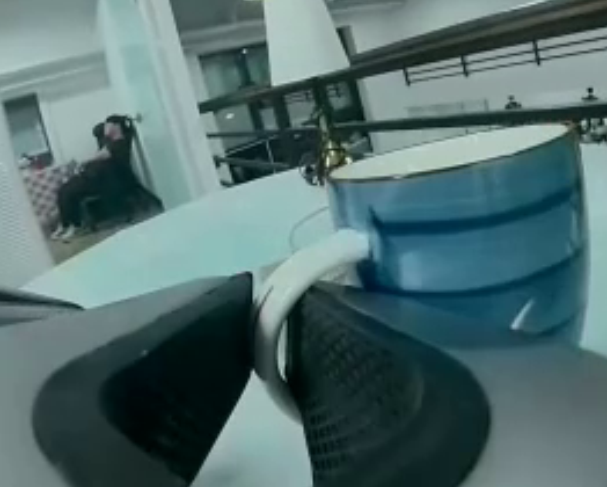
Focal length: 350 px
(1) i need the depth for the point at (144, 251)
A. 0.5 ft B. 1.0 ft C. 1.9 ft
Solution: C
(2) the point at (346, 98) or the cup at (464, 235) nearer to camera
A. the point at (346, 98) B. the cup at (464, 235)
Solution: B
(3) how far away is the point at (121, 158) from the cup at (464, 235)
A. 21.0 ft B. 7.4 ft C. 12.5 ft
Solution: C
